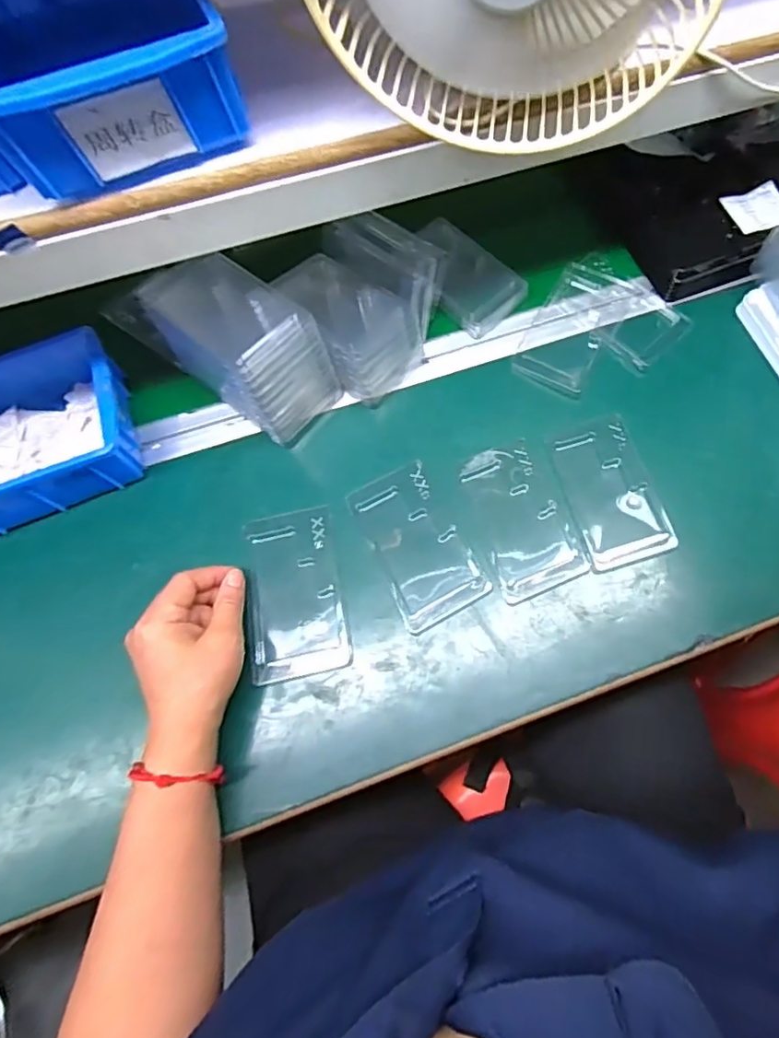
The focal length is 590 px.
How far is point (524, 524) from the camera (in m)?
0.49
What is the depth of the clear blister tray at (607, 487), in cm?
50.0
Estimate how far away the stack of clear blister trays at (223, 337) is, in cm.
50.1
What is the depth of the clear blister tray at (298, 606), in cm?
46.5
